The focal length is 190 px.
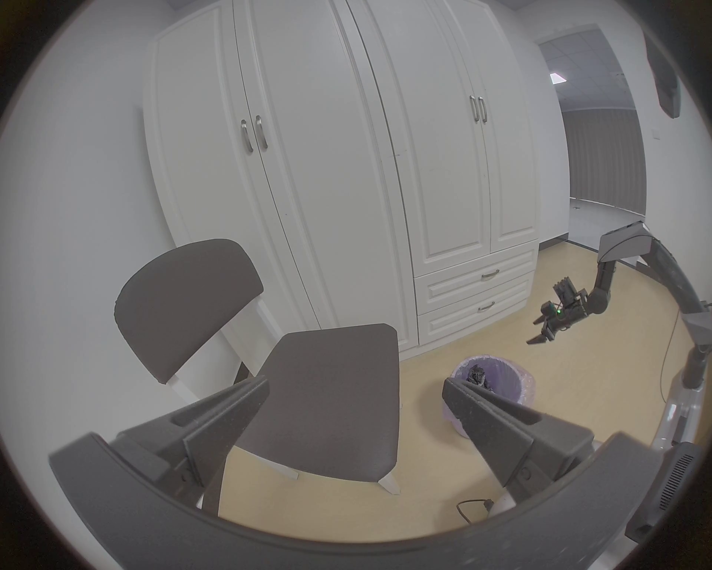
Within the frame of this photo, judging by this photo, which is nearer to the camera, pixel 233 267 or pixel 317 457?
pixel 317 457

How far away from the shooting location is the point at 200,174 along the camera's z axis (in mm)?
441

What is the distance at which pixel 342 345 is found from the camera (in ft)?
1.636

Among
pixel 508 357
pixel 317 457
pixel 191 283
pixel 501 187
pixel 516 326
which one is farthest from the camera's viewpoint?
pixel 516 326

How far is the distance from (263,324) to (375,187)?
574 millimetres

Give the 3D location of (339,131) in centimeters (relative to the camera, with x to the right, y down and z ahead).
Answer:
(-4.7, -45.9, 47.9)

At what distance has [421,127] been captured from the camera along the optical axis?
50.5 cm

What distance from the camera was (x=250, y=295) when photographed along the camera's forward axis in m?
0.499

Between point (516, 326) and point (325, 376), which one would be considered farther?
point (516, 326)

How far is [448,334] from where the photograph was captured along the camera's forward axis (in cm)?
89.9

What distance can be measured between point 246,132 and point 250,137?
2.4cm

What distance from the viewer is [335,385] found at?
1.271 ft

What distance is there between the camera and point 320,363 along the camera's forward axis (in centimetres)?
45.6

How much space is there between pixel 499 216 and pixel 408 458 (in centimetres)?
101.7

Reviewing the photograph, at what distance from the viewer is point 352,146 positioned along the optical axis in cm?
50.4

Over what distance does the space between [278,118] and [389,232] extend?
1.659 ft

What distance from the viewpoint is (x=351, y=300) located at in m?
0.716

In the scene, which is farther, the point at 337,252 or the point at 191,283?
the point at 337,252

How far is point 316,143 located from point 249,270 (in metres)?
0.424

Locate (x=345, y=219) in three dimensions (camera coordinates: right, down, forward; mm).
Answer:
(-33, -211, 593)

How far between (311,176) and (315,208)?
0.099m

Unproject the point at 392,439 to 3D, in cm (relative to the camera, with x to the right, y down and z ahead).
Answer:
(6.2, 25.7, 26.5)

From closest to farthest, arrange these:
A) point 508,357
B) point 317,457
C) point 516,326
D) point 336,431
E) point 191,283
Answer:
point 317,457 < point 336,431 < point 191,283 < point 508,357 < point 516,326
